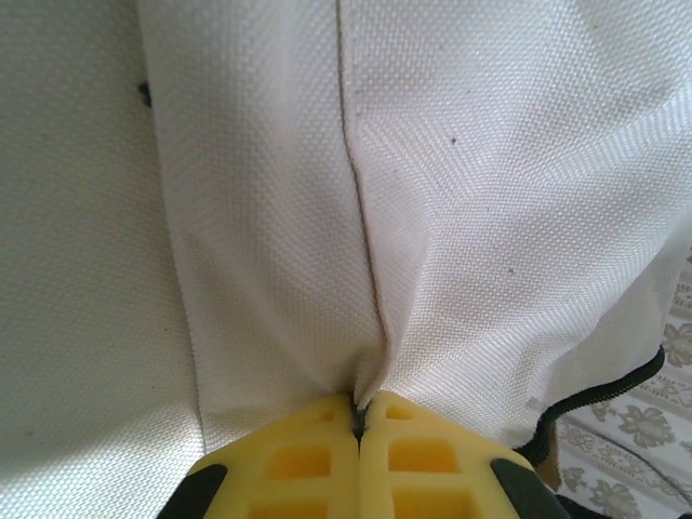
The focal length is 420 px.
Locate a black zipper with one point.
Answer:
[606, 383]

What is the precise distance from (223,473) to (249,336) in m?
0.04

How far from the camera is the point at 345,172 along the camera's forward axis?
0.08 m

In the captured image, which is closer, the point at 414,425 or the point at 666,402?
the point at 414,425

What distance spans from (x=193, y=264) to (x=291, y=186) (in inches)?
1.08

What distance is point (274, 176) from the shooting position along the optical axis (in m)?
0.08

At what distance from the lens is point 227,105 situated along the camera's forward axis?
6.8cm

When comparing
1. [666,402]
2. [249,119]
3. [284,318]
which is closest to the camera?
[249,119]

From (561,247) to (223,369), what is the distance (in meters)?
0.09

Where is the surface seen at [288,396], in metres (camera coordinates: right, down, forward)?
(-0.015, 0.034, 0.105)

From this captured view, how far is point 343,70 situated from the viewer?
0.07 metres

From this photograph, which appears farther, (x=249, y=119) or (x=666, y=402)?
(x=666, y=402)

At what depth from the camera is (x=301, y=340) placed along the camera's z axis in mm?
97

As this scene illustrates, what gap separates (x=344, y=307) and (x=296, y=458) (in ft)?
0.11

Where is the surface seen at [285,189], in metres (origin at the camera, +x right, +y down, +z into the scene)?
(-0.012, -0.013, 0.078)

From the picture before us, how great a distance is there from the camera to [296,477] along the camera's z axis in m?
0.07

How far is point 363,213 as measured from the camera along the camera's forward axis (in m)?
0.08

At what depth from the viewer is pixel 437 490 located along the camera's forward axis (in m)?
0.06
